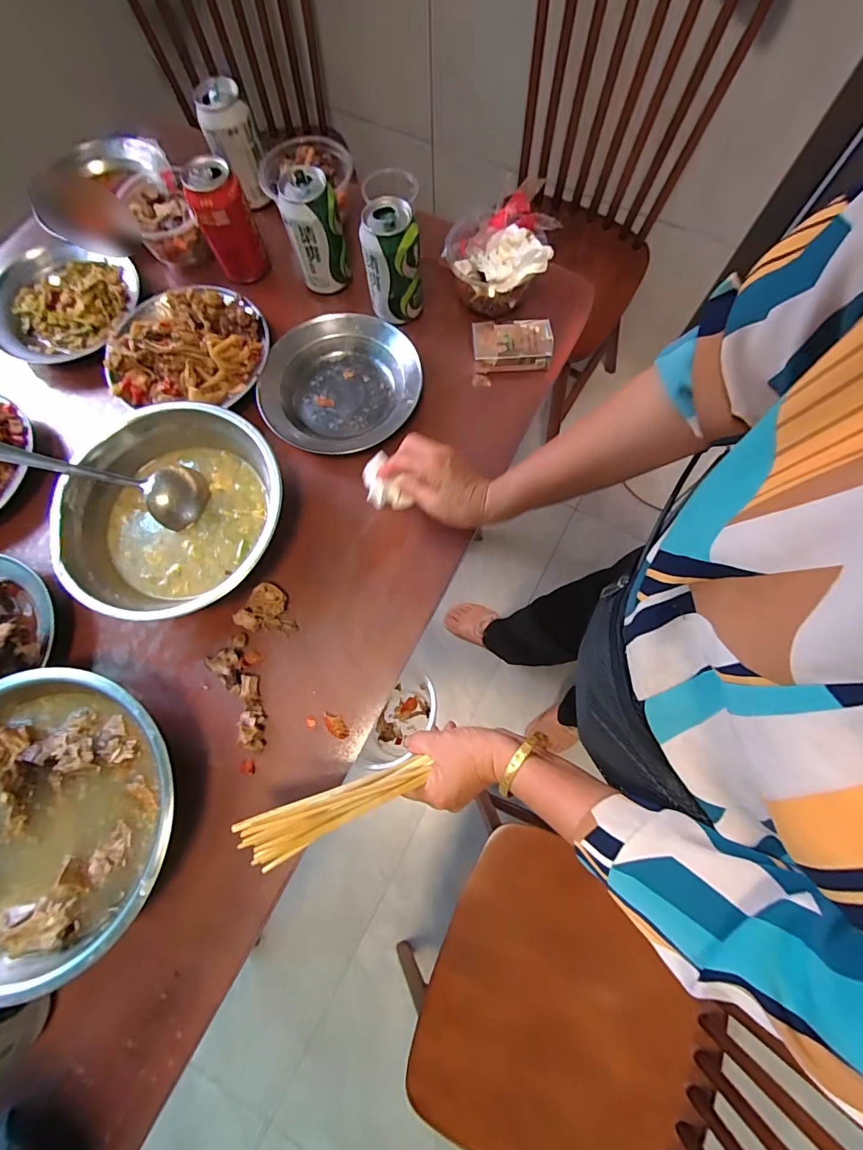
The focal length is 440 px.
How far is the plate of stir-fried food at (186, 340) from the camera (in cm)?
53.2
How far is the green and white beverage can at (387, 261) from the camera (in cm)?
51.5
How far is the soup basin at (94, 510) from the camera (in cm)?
46.4
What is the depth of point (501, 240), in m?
0.493
